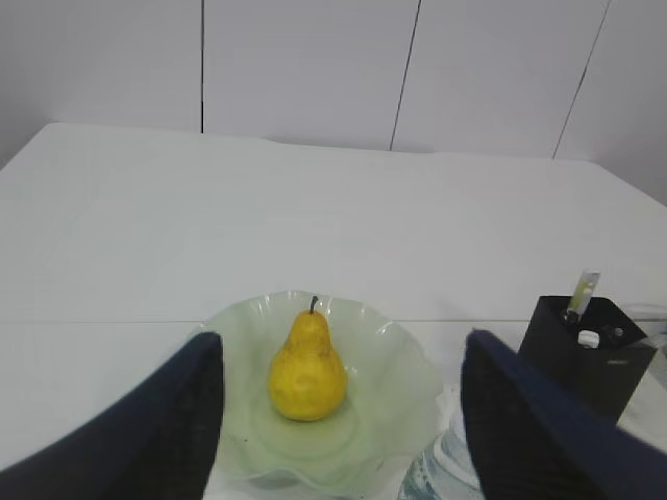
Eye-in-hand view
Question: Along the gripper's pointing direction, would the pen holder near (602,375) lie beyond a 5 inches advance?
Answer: Yes

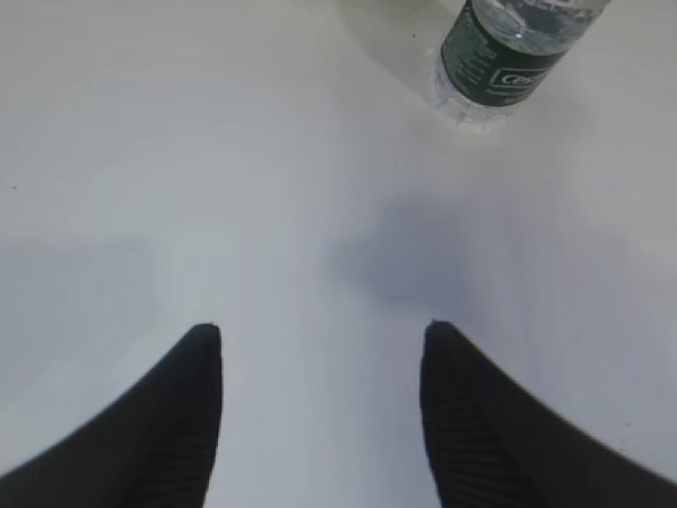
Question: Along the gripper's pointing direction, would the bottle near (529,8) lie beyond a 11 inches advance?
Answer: No

